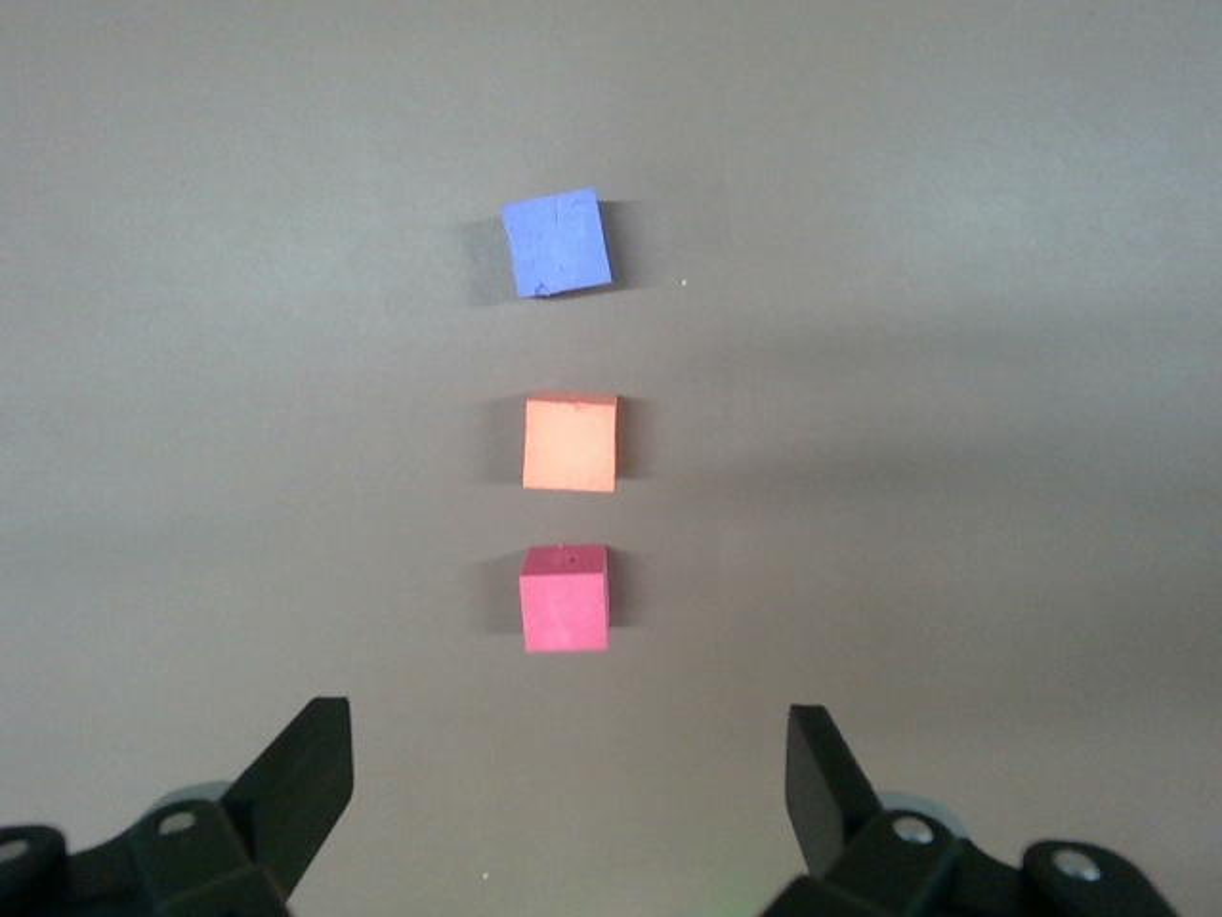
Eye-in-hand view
Teleop here, how wide is the orange block so I can set the jaws?
1: 0.097 m
2: 0.061 m
Answer:
2: 0.061 m
Width of the red-pink cube at pixel (566, 610) please.
1: 0.061 m
2: 0.029 m
Answer:
1: 0.061 m
